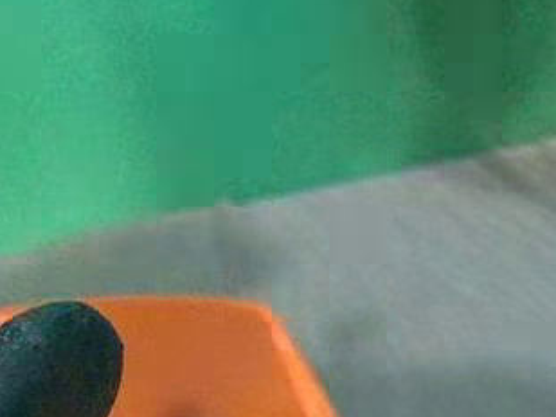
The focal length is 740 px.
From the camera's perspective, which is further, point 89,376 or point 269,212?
point 269,212

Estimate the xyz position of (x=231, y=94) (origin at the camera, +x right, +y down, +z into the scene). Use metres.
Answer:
(-0.024, -0.057, 0.381)

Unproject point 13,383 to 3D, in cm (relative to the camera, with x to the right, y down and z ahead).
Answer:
(-2.7, 1.8, 7.2)

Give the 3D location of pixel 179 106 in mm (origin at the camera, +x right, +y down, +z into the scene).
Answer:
(-51, -50, 379)

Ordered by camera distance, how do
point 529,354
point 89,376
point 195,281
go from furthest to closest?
point 195,281
point 529,354
point 89,376

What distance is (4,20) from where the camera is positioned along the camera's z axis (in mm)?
344

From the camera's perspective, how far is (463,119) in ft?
1.370

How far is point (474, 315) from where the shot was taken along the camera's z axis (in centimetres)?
30.9

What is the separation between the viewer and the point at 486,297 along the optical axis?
319 millimetres

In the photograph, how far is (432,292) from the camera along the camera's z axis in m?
0.326

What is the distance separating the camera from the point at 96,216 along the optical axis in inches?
15.66

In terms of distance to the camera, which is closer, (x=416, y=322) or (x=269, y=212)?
(x=416, y=322)

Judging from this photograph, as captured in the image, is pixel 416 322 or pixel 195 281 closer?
pixel 416 322

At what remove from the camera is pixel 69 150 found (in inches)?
14.87

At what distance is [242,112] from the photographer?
0.387 m

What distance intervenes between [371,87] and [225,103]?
0.256 feet

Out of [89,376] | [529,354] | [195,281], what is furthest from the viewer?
[195,281]

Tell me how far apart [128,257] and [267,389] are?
0.195 meters

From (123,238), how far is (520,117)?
9.23 inches

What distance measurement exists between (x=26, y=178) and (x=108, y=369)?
30.8 centimetres

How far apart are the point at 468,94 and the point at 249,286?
0.168 metres

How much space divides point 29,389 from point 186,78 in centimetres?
31.2

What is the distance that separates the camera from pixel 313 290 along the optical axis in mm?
337
